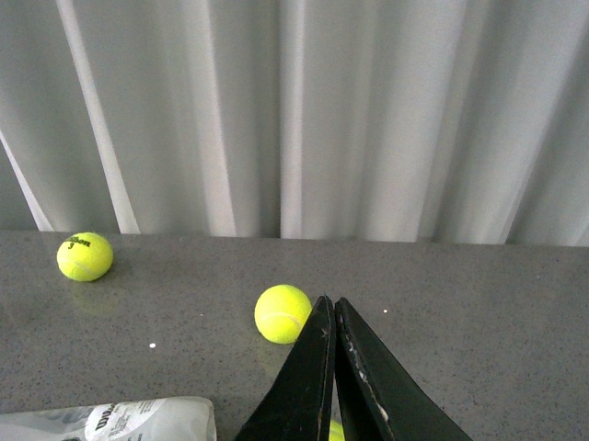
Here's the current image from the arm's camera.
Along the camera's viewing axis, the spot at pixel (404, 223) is 629 mm out.
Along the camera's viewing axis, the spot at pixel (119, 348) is 420 mm out.
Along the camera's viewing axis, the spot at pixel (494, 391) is 383 mm out.
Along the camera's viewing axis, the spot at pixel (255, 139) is 563 mm out.
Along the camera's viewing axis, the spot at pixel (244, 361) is 407 mm out.
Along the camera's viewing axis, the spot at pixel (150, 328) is 447 mm out.
